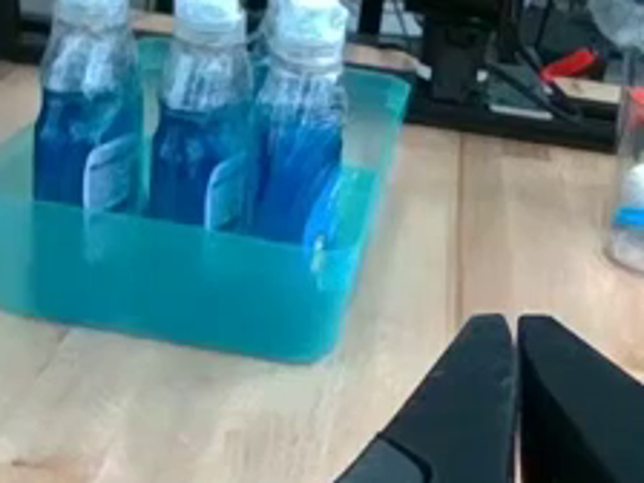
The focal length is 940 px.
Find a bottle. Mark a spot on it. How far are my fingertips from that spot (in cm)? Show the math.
Where the fingertips would meet: pixel (536, 372), depth ≈ 10.9 cm
Bottle: pixel (202, 185), depth ≈ 41.4 cm
Forward = object depth - fingertip depth = 41.4 - 10.9 = 30.5 cm
Right of the fingertips ≈ -11.8 cm
Down from the fingertips ≈ -3.0 cm
Total distance = √(forward² + right² + down²) = √(30.5² + (-11.8)² + (-3.0)²) = 32.8 cm
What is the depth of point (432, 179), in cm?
65.8
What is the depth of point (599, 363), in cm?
9.2
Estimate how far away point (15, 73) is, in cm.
70.7
